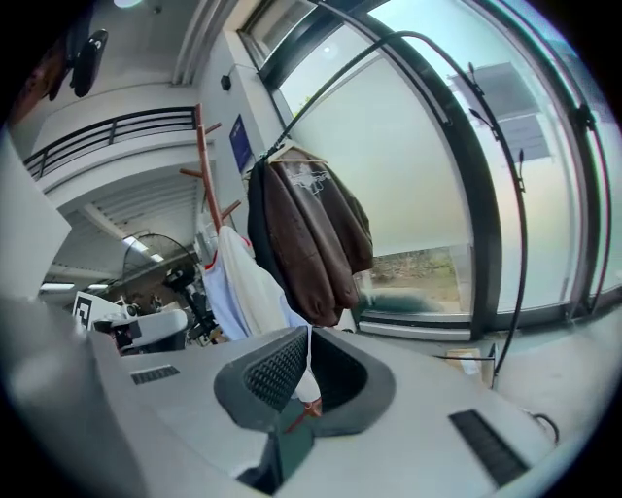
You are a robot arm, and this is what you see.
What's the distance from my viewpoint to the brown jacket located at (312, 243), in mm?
About 533 millimeters
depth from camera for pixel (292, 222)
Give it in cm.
About 53.0 centimeters
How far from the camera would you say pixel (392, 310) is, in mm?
About 1103 millimeters
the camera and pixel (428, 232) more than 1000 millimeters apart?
Nope
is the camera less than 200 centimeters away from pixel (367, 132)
Yep
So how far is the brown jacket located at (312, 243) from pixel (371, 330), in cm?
About 104.9 centimeters
